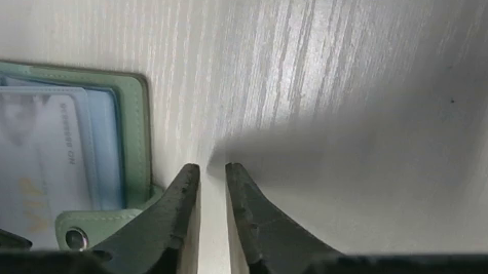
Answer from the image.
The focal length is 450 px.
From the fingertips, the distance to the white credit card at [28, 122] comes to 0.09 metres.
